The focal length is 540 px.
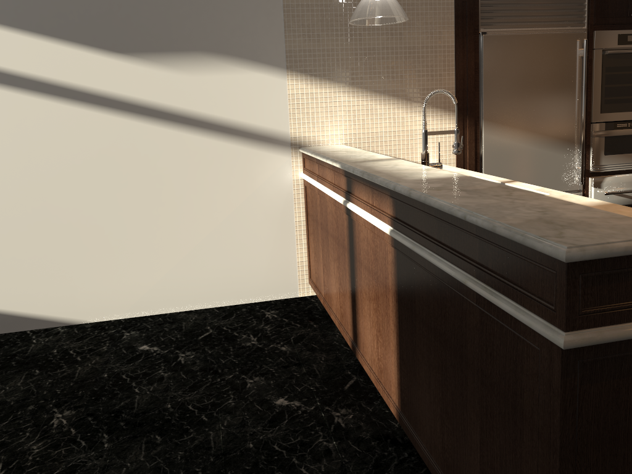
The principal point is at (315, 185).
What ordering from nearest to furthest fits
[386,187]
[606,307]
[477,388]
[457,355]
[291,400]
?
1. [606,307]
2. [477,388]
3. [457,355]
4. [386,187]
5. [291,400]

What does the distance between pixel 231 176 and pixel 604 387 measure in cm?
289

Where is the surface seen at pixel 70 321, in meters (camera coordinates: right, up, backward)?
(-1.65, -0.91, -3.66)

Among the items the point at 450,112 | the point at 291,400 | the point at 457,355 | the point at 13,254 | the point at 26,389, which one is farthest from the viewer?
the point at 450,112

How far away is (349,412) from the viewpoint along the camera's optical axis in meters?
2.48

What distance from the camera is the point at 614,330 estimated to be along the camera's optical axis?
1134mm

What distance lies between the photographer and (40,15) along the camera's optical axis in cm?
337

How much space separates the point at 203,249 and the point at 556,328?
9.65 ft

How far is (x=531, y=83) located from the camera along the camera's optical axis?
4143mm

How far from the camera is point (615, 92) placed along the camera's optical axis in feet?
14.1

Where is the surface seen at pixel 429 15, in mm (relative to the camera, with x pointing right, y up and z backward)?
(810, 1219, -3898)

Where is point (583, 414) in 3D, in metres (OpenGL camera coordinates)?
(0.58, -0.50, -1.19)

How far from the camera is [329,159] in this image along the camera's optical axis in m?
2.99

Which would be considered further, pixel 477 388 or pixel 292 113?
pixel 292 113

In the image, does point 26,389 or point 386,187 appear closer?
point 386,187

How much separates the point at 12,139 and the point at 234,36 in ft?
5.08

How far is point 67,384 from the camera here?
9.41ft

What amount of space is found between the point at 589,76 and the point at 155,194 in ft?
11.1

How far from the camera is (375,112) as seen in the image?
391cm

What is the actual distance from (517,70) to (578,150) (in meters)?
0.84

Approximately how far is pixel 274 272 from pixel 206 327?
0.65 meters

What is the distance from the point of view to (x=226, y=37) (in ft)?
11.9

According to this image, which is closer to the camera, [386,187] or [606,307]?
[606,307]
